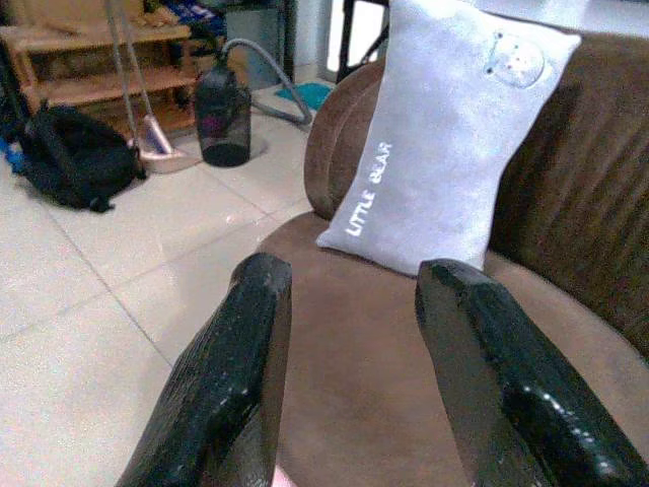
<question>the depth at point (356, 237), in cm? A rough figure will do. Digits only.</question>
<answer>62</answer>
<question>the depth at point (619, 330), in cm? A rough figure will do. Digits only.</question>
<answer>61</answer>
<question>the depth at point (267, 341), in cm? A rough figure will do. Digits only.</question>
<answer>7</answer>
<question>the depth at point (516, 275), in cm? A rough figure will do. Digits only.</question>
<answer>68</answer>
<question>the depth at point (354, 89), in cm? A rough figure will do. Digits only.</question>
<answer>69</answer>
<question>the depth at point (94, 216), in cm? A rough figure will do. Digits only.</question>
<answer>128</answer>
